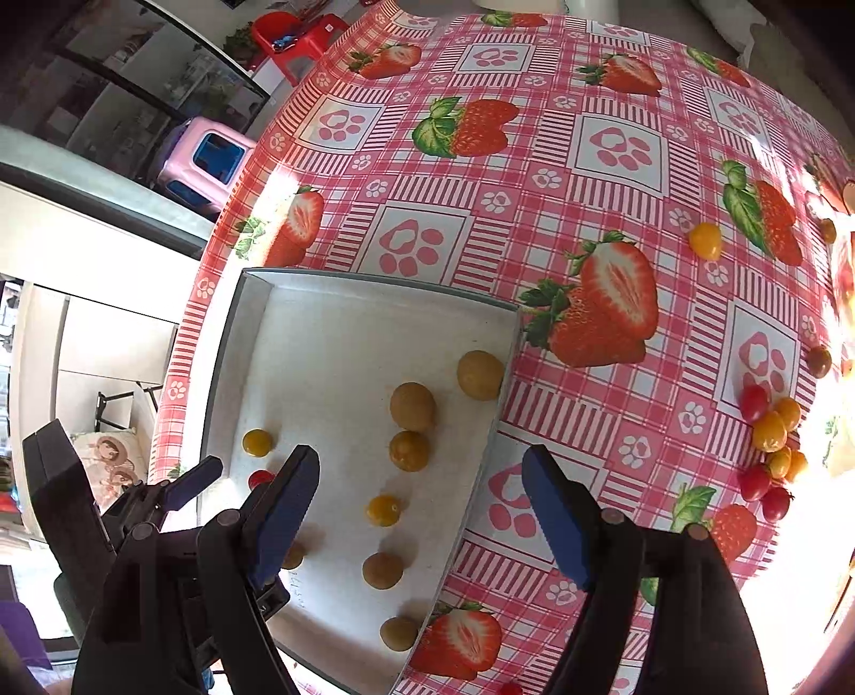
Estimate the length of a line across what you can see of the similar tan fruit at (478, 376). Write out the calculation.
Actual size: about 2.5 cm
Opposite edges: (473, 398), (485, 351)
Size in the image = sqrt((485 - 473)^2 + (398 - 351)^2) = 49 px
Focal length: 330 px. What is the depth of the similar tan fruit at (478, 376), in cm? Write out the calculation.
Distance = focal length * actual size / size in the image = 330 * 2.5 / 49 = 16.8 cm
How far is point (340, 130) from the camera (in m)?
0.256
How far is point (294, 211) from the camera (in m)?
0.257
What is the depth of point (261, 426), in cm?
23.5
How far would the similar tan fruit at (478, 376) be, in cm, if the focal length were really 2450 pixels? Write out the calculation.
Distance = focal length * actual size / size in the image = 2450 * 2.5 / 49 = 125.0 cm
